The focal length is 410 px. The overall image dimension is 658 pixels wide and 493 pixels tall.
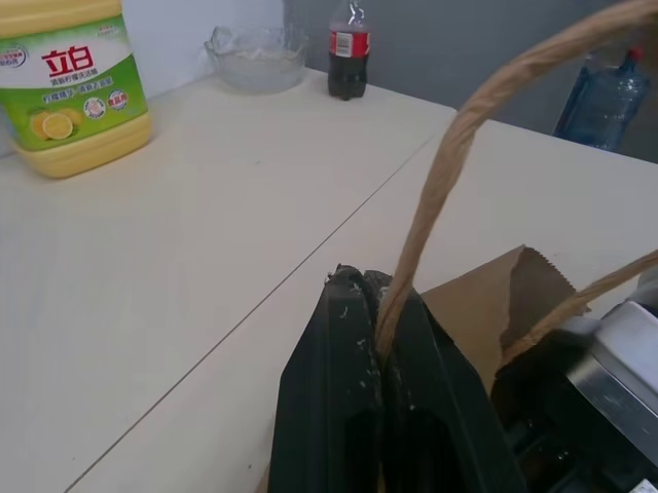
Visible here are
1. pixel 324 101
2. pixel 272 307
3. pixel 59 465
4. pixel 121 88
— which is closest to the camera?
pixel 59 465

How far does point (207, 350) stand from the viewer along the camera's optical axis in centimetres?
29.1

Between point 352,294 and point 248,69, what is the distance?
60.6 cm

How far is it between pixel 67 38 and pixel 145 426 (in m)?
0.364

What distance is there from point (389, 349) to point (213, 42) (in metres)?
0.711

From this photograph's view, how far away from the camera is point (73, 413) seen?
0.254m

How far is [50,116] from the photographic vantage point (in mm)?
403

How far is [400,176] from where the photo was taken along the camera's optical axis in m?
0.464

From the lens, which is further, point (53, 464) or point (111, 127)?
point (111, 127)

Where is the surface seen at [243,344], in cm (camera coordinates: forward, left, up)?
(29.6, 6.2, -7.1)

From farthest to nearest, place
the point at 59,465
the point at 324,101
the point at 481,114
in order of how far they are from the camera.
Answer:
the point at 324,101, the point at 59,465, the point at 481,114

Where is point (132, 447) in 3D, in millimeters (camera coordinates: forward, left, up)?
(240, 117, -120)

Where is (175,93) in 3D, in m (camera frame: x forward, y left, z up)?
(0.630, 0.239, 0.241)

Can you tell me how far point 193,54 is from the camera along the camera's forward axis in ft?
2.134

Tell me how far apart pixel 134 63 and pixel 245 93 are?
0.686 ft

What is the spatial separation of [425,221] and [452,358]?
2.2 cm

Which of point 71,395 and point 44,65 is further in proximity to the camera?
point 44,65

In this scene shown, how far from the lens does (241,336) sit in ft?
0.989

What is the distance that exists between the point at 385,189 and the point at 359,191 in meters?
0.028

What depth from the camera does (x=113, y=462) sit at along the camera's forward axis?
0.765ft

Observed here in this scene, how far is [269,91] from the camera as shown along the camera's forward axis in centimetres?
63.5

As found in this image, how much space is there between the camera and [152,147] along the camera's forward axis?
1.658 feet

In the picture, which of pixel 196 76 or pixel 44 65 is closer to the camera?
pixel 44 65
